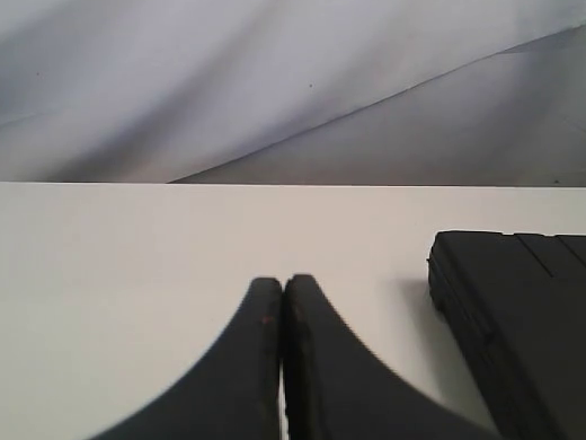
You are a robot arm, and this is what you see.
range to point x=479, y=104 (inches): 39.4
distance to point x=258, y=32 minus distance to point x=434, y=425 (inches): 31.3
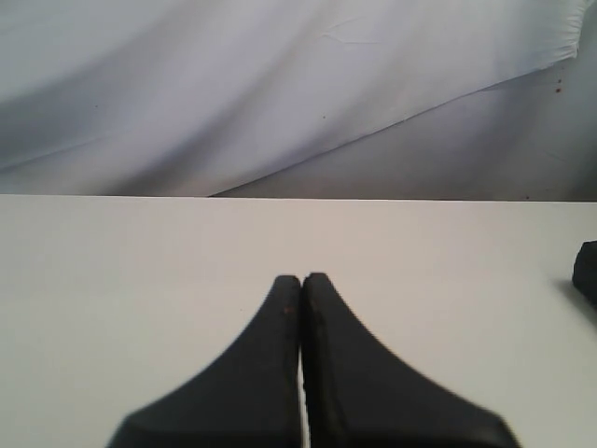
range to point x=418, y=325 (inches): 17.8
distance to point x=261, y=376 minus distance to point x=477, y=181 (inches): -39.0
